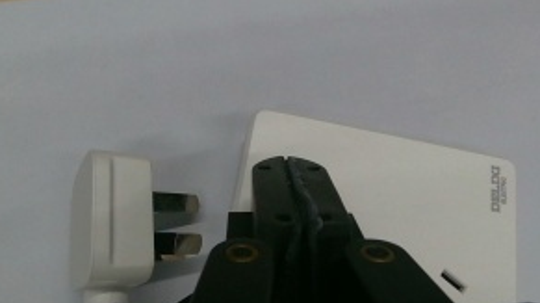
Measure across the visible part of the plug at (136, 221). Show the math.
Real span: about 3.3 cm
Edges: (136, 158), (136, 285)
Span in the image = 285 - 158 = 127 px
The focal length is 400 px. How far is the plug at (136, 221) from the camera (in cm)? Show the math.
Depth = focal length * real span / span in the image = 400 * 3.3 / 127 = 10.4 cm
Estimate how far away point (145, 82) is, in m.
0.149
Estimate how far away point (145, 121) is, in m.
0.145
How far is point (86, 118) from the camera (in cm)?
14.3
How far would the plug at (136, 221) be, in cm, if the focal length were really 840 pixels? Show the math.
Depth = focal length * real span / span in the image = 840 * 3.3 / 127 = 21.8 cm
